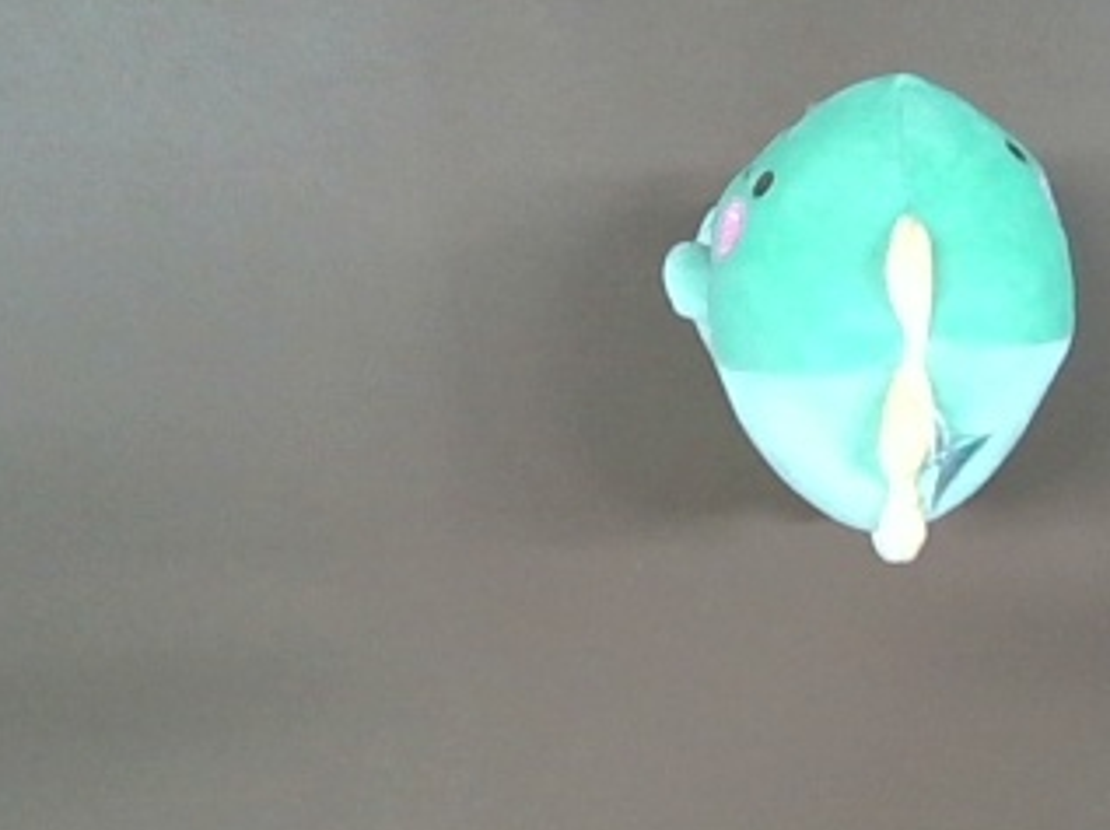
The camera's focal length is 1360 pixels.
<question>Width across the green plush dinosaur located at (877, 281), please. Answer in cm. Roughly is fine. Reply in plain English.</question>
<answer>The width across the green plush dinosaur located at (877, 281) works out to 10 cm.</answer>
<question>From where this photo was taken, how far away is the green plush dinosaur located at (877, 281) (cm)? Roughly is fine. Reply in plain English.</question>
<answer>The green plush dinosaur located at (877, 281) appears at a camera distance of 35 cm.</answer>
